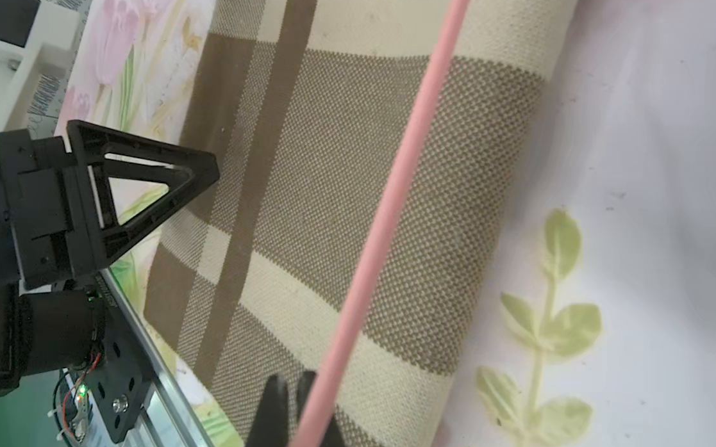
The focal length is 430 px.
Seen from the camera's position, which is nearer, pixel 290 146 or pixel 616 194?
pixel 616 194

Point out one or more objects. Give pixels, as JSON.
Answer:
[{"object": "thin pink hanger", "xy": [398, 171]}]

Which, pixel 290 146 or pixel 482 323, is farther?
pixel 290 146

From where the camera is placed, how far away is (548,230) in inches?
7.55

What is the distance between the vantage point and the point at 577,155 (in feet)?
0.610

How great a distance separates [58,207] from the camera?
0.178 m

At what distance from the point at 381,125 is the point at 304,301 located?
0.296 ft

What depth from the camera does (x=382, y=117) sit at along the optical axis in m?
0.201

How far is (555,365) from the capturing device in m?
0.192

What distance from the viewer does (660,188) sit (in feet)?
0.567

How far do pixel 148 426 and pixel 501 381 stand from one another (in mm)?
282

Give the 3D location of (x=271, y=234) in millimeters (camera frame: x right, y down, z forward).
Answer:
(-50, 5, 242)

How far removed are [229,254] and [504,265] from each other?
0.504 feet

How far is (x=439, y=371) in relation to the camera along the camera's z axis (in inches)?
6.91

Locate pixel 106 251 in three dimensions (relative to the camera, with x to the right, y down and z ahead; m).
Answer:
(-0.116, 0.012, 0.187)

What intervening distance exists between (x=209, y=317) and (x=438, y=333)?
159 millimetres

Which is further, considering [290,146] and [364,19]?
[290,146]

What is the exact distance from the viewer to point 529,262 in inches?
7.72
